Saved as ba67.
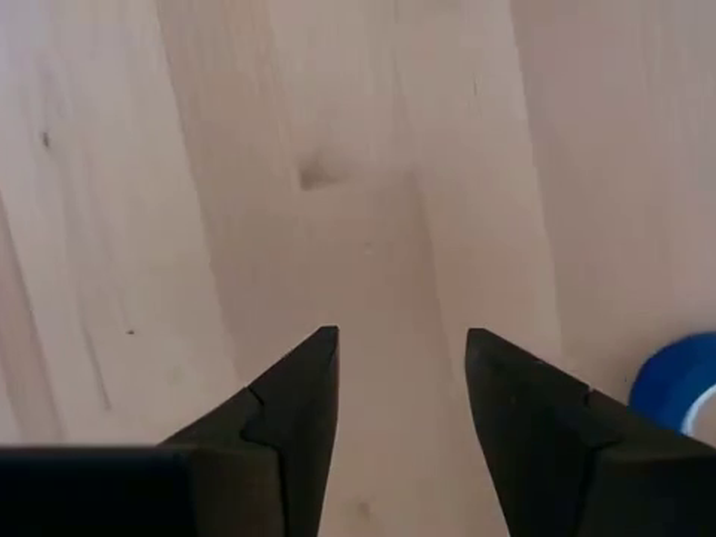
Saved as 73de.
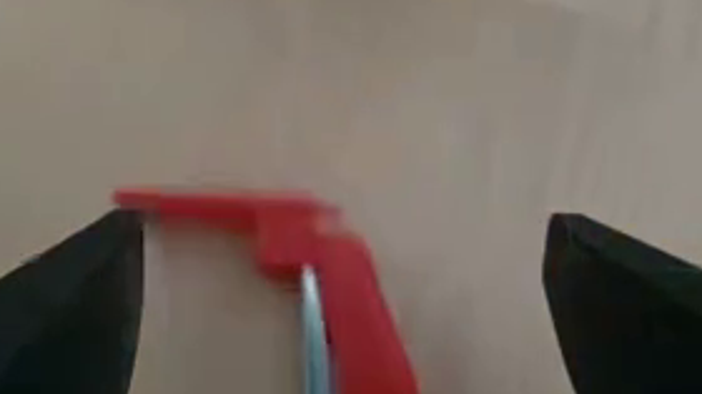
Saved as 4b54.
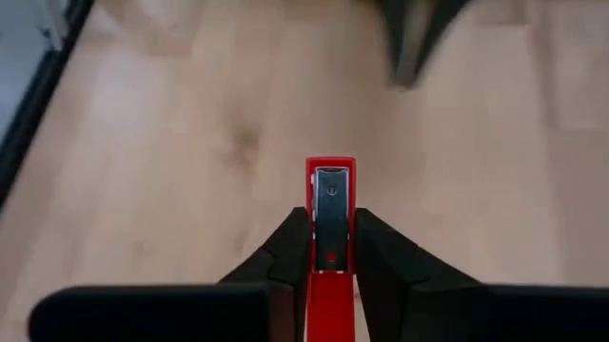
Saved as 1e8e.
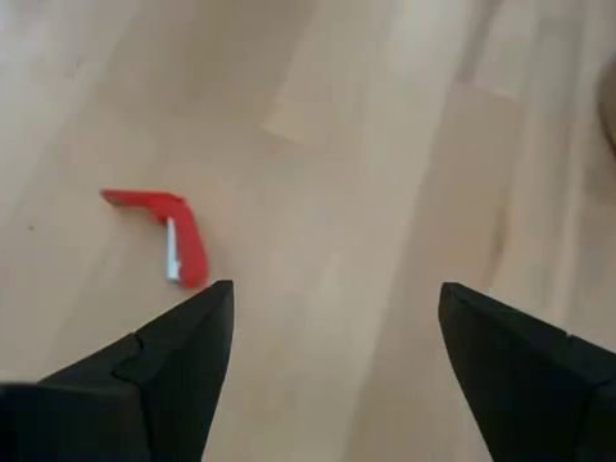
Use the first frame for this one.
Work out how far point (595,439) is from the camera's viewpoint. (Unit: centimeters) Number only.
6

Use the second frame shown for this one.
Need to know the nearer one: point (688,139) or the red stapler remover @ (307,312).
red stapler remover @ (307,312)

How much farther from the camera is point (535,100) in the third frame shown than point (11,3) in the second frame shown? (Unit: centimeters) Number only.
11

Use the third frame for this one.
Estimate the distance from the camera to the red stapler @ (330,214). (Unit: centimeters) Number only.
10

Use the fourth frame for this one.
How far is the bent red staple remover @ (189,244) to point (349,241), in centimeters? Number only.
8

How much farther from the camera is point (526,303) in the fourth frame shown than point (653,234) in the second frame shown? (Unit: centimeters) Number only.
6

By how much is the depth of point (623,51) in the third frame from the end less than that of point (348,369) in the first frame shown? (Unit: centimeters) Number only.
5

